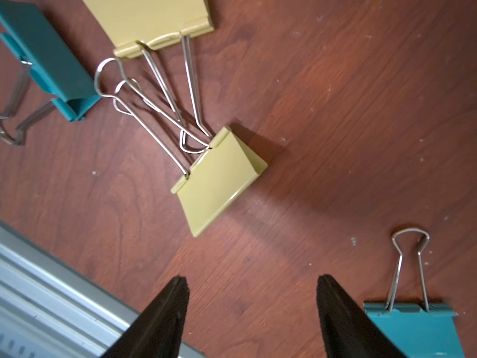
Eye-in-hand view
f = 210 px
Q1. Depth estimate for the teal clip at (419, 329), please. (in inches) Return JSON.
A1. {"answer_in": 5.1}

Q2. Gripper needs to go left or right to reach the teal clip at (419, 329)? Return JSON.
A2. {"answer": "right"}

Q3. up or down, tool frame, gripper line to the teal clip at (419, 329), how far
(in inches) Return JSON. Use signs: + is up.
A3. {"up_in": -2.1}

